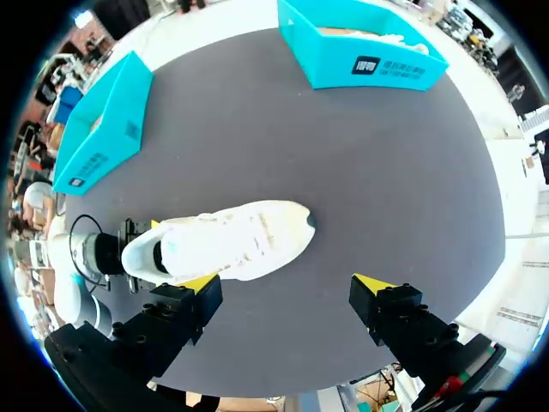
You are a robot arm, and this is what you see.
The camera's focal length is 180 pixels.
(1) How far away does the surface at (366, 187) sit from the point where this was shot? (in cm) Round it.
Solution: 29 centimetres.
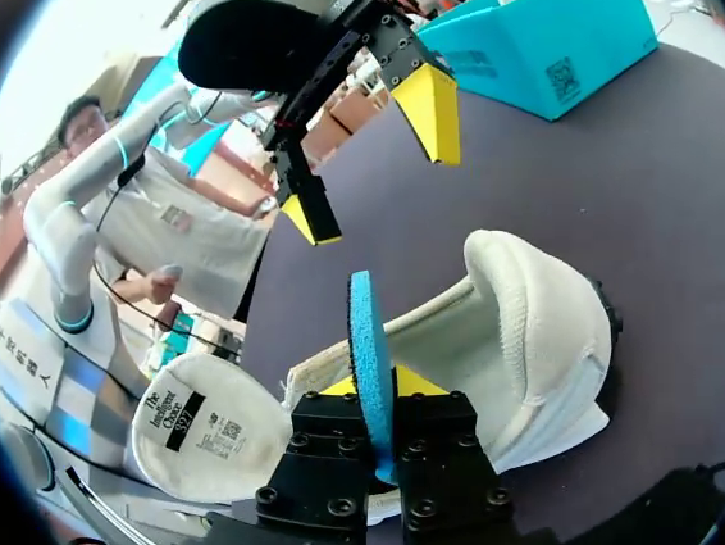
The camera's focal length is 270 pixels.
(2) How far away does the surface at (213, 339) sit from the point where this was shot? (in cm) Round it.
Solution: 183 centimetres.
